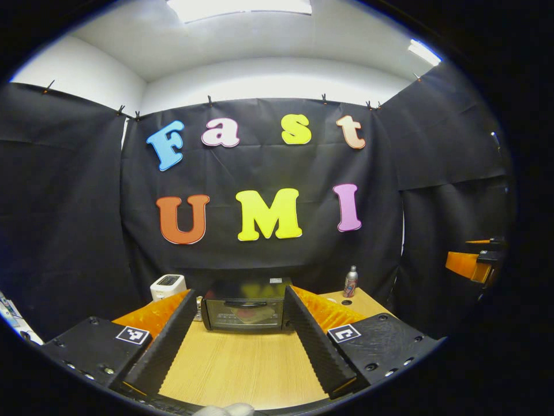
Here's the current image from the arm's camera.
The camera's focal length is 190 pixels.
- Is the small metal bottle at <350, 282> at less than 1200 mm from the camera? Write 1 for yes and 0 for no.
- 1
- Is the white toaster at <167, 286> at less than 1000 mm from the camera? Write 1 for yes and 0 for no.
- 1
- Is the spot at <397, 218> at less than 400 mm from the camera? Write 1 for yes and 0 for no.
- 0
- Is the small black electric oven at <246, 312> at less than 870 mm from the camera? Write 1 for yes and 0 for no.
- 1
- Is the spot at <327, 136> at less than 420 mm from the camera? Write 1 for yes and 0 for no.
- 0
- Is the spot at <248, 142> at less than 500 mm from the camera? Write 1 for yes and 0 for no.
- 0
